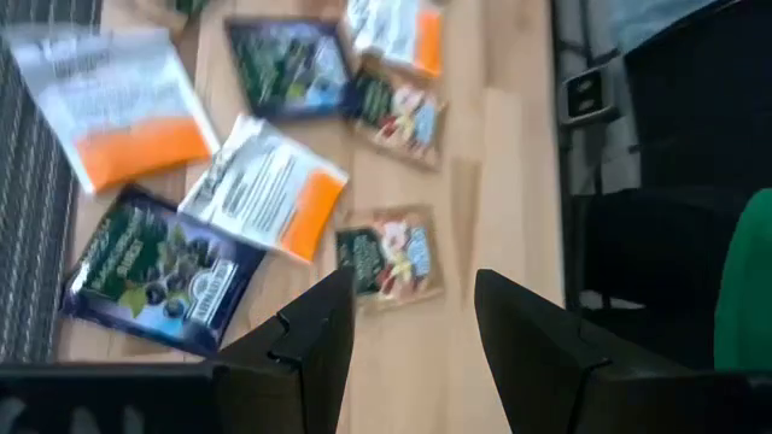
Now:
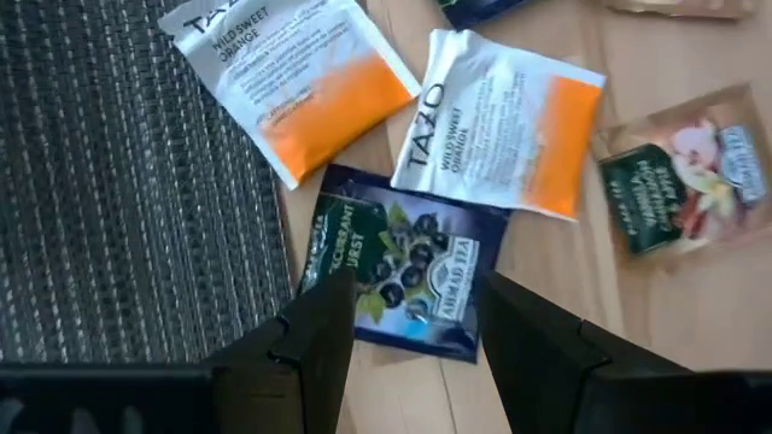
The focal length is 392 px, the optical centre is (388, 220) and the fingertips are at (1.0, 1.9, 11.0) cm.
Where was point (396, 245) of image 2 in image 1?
[169, 255]
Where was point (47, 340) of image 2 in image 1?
out of view
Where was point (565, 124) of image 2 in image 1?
[316, 200]
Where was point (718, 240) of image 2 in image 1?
[399, 297]
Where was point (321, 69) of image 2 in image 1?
[144, 111]
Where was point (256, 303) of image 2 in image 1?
[16, 282]
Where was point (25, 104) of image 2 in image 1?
out of view
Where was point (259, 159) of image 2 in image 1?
[63, 162]
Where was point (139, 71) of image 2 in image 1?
out of view
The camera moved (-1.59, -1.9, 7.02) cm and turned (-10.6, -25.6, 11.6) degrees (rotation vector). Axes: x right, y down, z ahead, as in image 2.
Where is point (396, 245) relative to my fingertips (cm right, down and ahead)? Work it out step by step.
Same point in image 1: (169, 255)
Lens distortion: small
Without the rotation = (169, 255) rotated by (10.6, 25.6, -11.6) degrees = (366, 203)
Parallax in y = 203 - 245 = -42 px
Pixels from centre = 203 - 220 = -17 px
Depth = (focal length * move down - pixels from centre * move ahead) / parallax = (392 * (-1.9) - (-17) * 7.02) / (-42) = (-744.8 - (-119.34)) / (-42) = -625.46 / (-42) = 14.9 cm
Right of the camera = (x - centre x) * depth / focal length = (396 - 388) * 14.9 / 392 = 0.3 cm
Down from the camera = (y - centre y) * depth / focal length = (245 - 220) * 14.9 / 392 = 1.0 cm
Offset = (right, down, depth) - fingertips = (0.3, 1.0, 14.9) - (1.0, 1.9, 11.0) = (-0.7, -0.9, 3.9) cm
Would the fingertips close on that exact spot? no
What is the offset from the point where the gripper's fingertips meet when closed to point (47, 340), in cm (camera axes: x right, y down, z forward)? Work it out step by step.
Same point in image 1: out of view, so can't triangulate
Depth by eye ~ 14.0 cm
Right of the camera ~ -12.4 cm
Down from the camera ~ 4.4 cm
Offset = (right, down, depth) - fingertips = (-12.4, 4.4, 14.0) - (1.0, 1.9, 11.0) = (-13.4, 2.5, 3.0) cm
Would the fingertips close on that exact spot? no
